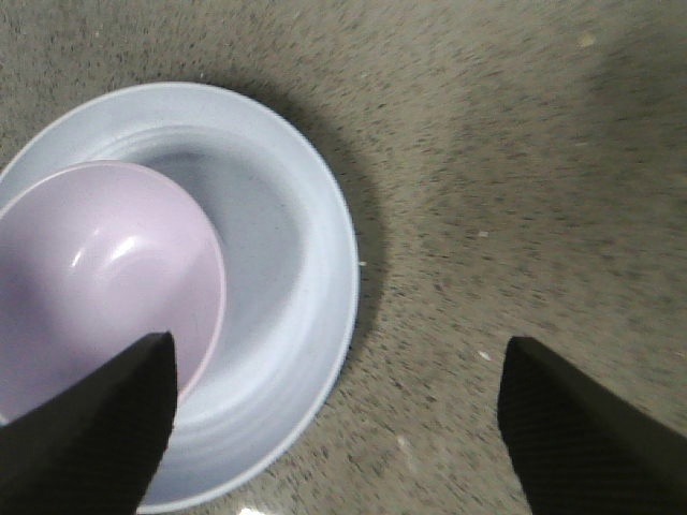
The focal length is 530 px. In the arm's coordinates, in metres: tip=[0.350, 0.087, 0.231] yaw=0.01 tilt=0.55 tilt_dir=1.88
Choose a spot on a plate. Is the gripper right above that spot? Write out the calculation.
Plate: at (265, 188)
Where the gripper would land: (393, 343)
Gap right in the picture: about -0.072 m
Gap up in the picture: about 0.086 m
Picture right, in the arm's axes = (cos(yaw), sin(yaw)) = (cos(0.01), sin(0.01)) = (1.000, 0.010)
Picture up, in the arm's axes = (-sin(yaw), cos(yaw)) = (-0.010, 1.000)
Move = gap right * picture right + gap up * picture up = -0.072 * (1.000, 0.010) + 0.086 * (-0.010, 1.000) = (-0.073, 0.085) m
New position = tip + move = (0.350, 0.087) + (-0.073, 0.085) = (0.277, 0.172) m
Length of the move = sqrt((-0.073)^2 + 0.085^2) = 0.112 m
Lined up (within 0.02 m)? 0.112 >= 0.02, so no
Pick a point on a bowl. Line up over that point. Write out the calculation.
Bowl: at (111, 254)
Where the gripper would land: (393, 343)
Gap right in the picture: about -0.161 m
Gap up in the picture: about 0.047 m
Picture right, in the arm's axes = (cos(yaw), sin(yaw)) = (cos(0.01), sin(0.01)) = (1.000, 0.010)
Picture up, in the arm's axes = (-sin(yaw), cos(yaw)) = (-0.010, 1.000)
Move = gap right * picture right + gap up * picture up = -0.161 * (1.000, 0.010) + 0.047 * (-0.010, 1.000) = (-0.161, 0.045) m
New position = tip + move = (0.350, 0.087) + (-0.161, 0.045) = (0.189, 0.132) m
Length of the move = sqrt((-0.161)^2 + 0.045^2) = 0.167 m
Already lined up (within 0.02 m)? 0.167 >= 0.02, so no
